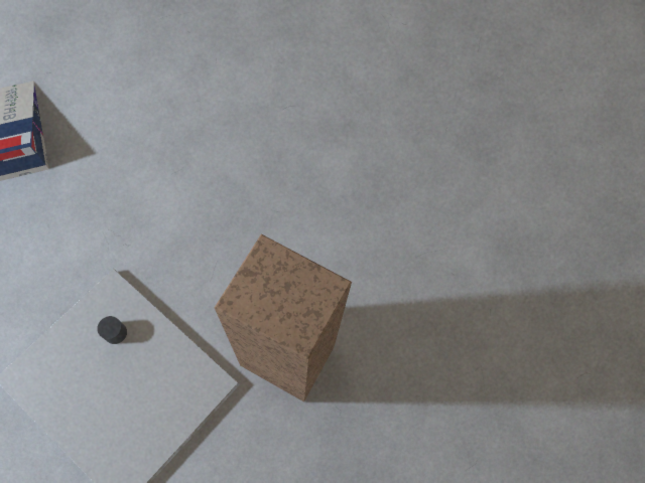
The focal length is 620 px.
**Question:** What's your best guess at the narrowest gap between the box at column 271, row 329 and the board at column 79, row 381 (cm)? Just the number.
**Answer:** 0.9

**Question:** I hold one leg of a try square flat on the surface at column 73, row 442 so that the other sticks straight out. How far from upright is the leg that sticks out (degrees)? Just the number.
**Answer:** 0

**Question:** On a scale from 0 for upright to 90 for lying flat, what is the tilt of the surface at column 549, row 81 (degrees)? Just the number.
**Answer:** 90

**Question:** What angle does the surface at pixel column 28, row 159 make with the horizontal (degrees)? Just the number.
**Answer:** 90

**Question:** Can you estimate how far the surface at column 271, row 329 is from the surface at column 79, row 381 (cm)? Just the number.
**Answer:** 19.1

